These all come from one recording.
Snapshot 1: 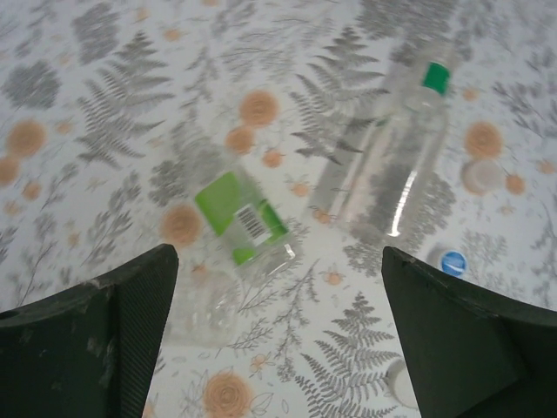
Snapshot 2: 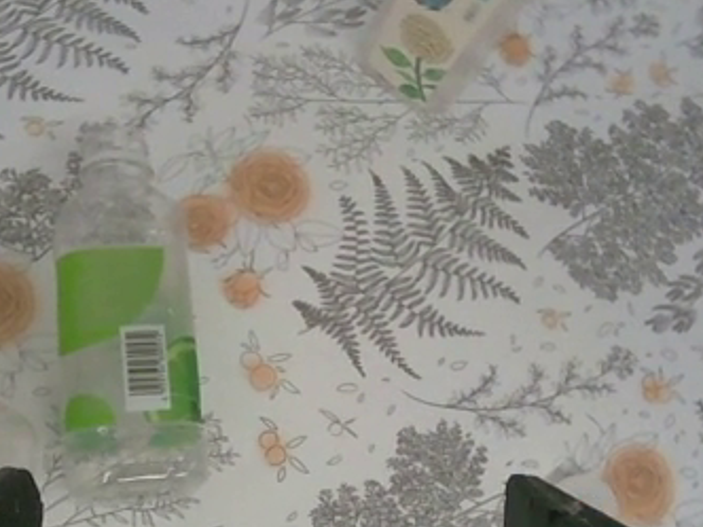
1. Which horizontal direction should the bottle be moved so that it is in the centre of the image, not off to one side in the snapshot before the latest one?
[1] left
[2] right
[1]
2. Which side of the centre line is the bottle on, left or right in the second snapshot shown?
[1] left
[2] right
[1]
